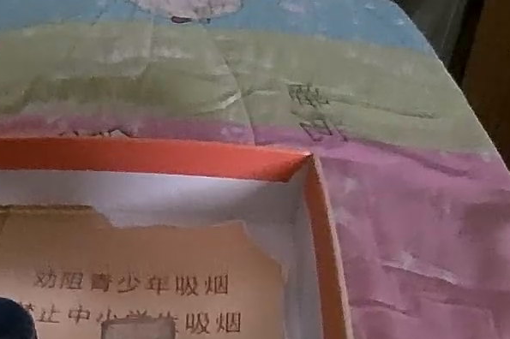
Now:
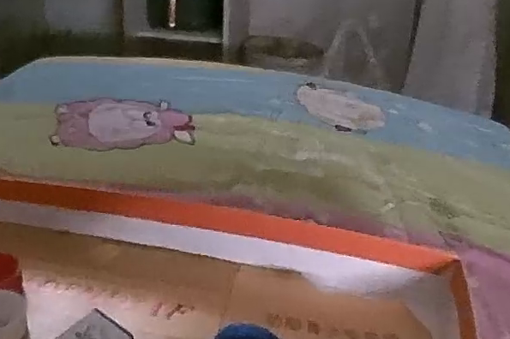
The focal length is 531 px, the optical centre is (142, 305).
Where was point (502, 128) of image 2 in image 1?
[394, 6]
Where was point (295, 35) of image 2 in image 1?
out of view
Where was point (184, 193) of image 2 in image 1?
out of view
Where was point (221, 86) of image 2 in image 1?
out of view
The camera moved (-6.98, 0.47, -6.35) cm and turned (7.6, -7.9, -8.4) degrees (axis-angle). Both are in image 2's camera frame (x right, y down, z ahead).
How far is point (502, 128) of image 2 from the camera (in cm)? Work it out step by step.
In image 1: (394, 6)
Lens distortion: too large to triangulate
Depth by eye ≈ 42.7 cm
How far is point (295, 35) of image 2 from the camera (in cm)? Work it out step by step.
In image 1: out of view, so can't triangulate
Depth by eye ≈ 172.2 cm
